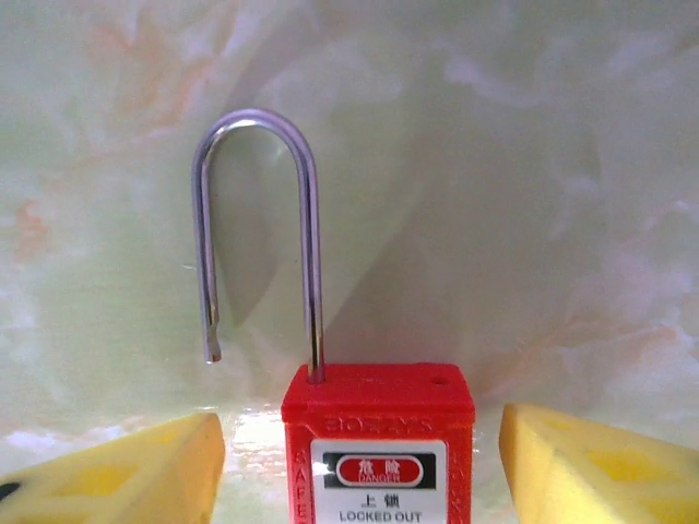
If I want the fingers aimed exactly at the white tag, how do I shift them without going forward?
right 0.001 m, then down 0.005 m
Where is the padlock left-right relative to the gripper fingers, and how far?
right 0.004 m
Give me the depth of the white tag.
approx. 0.086 m
